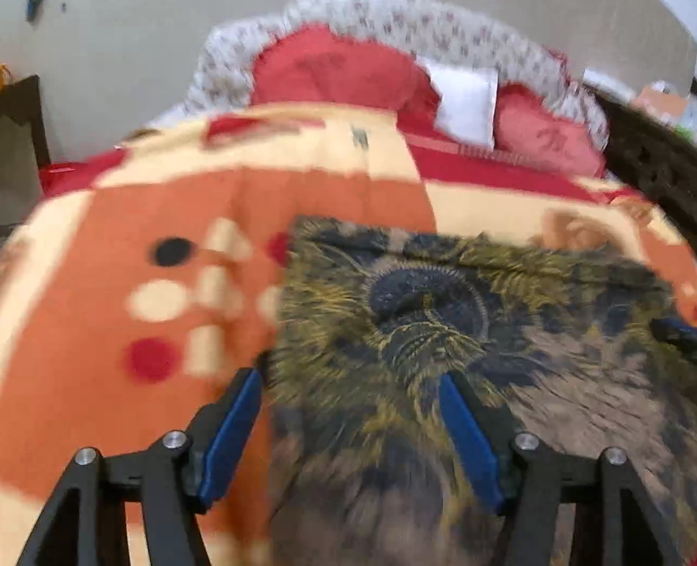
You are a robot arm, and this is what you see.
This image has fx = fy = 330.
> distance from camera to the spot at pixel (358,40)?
0.601 metres from the camera.
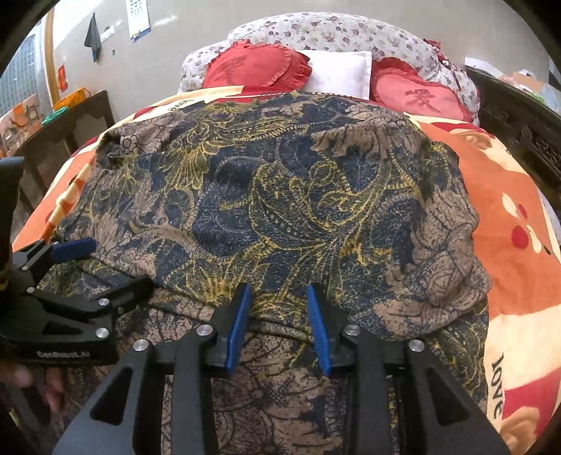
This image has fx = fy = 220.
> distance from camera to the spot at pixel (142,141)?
0.205 metres from the camera.
